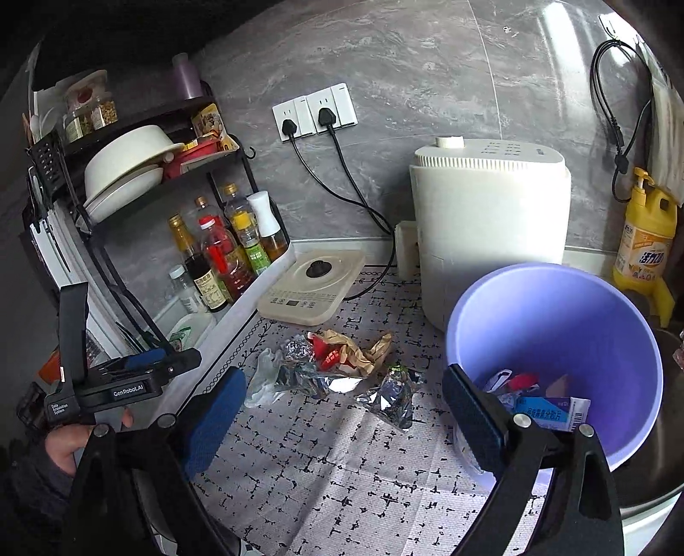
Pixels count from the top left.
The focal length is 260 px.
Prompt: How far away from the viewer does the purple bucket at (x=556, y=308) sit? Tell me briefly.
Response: The distance from the camera to the purple bucket at (x=556, y=308) is 19.7 cm.

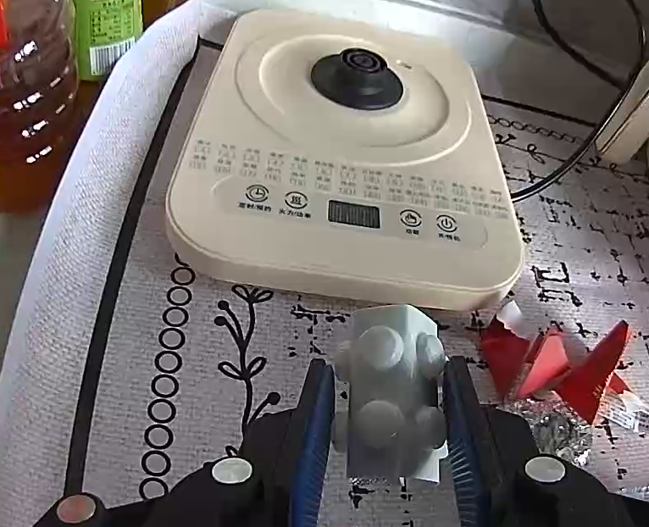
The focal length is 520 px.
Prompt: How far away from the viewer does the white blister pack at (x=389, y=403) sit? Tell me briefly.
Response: The distance from the camera to the white blister pack at (x=389, y=403) is 11.1 cm.

